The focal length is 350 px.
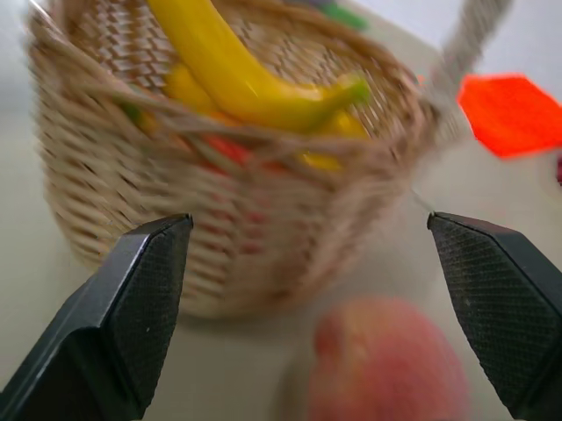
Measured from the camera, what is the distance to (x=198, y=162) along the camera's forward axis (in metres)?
0.105

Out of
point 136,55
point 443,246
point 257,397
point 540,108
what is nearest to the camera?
point 443,246

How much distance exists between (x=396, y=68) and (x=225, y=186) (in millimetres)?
150

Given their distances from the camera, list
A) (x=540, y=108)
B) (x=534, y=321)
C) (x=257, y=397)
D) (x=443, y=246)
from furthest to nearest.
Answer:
(x=540, y=108) > (x=257, y=397) > (x=443, y=246) > (x=534, y=321)

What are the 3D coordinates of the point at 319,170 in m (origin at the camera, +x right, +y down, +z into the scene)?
(0.013, -0.013, 0.110)

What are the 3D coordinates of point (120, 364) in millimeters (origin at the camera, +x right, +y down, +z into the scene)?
(-27, 27, 60)

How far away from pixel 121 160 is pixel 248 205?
0.044 m

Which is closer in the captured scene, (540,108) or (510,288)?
(510,288)

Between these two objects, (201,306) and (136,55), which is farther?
(136,55)

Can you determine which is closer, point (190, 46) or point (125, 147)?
point (125, 147)

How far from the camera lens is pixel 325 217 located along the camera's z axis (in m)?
0.130

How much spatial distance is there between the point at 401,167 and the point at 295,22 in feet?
0.535

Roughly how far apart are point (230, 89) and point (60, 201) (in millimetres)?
100

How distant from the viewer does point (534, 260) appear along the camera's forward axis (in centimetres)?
6.8

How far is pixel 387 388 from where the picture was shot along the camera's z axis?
112 millimetres

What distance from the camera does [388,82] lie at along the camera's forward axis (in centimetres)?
21.0

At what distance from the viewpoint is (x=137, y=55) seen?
21.5 centimetres

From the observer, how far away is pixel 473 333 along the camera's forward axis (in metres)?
0.080

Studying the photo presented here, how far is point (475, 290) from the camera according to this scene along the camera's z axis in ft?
0.260

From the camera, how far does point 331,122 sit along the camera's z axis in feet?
0.610

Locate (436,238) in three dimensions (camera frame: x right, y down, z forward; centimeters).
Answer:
(4.6, 0.8, 10.0)

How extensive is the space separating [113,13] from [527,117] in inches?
18.60

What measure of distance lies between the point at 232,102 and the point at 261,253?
3.74 inches
